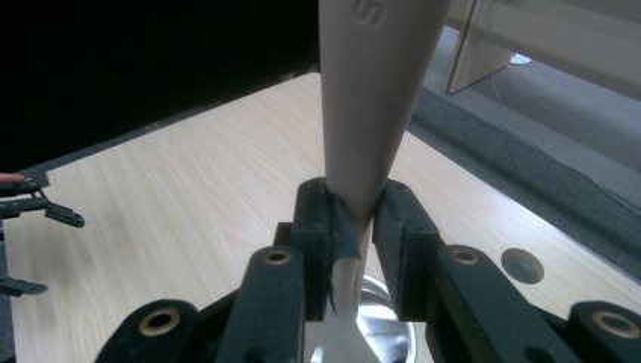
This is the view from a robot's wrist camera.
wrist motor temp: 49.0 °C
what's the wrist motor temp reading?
The wrist motor temperature is 49.0 °C.
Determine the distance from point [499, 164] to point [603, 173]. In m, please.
About 0.45 metres, straight-line.
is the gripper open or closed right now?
Closed, on an object
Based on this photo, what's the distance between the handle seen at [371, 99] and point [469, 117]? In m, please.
Around 1.84 metres.
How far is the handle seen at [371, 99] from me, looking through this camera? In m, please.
0.07 metres or so.
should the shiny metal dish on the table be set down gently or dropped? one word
Gently
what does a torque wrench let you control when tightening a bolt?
The tightening torque
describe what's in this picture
A black gripper holds a pale grey utensil-like object over a light wood table, with a shiny metal dish below it and part of another black gripper at the left edge.
